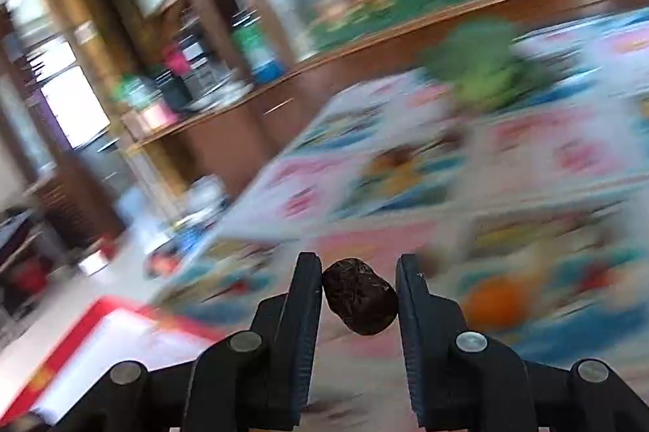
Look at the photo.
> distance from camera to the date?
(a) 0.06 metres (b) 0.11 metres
b
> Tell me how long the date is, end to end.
0.03 metres
